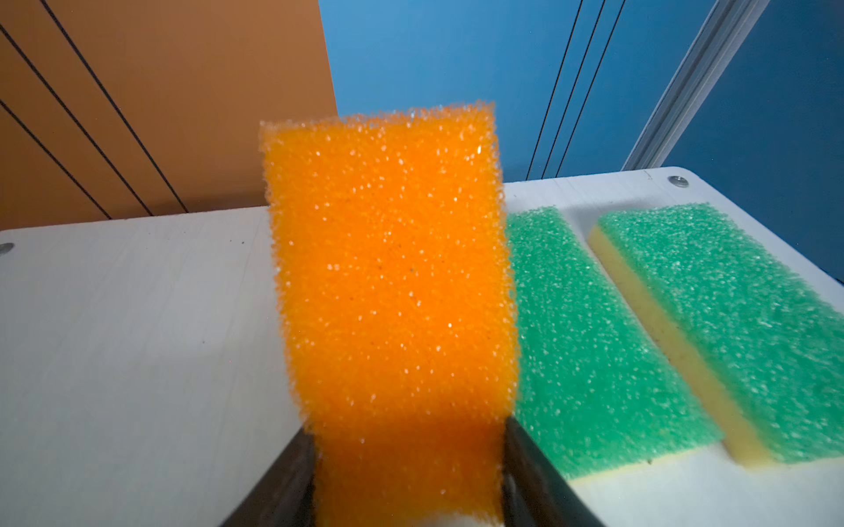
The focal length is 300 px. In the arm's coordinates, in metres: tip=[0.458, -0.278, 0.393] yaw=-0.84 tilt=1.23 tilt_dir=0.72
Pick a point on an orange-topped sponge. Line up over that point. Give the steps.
Orange-topped sponge: pixel (394, 280)
Going straight down, the gripper lands at: (409, 428)
Offset right in the image: about -0.004 m
Offset up in the image: about 0.024 m
Image right, in the arm's axes = (cos(yaw), sin(yaw)) = (cos(-0.84), sin(-0.84)) = (0.667, -0.745)
Image up, in the arm's axes = (-sin(yaw), cos(yaw)) = (0.745, 0.667)
Move = offset right * image right + offset up * image up = -0.004 * (0.667, -0.745) + 0.024 * (0.745, 0.667) = (0.015, 0.019) m
Target = tip + move = (0.458, -0.278) + (0.015, 0.019) = (0.473, -0.259) m
Length of the move = sqrt(0.015^2 + 0.019^2) = 0.024 m
Lined up already (within 0.02 m)? 0.024 >= 0.02, so no
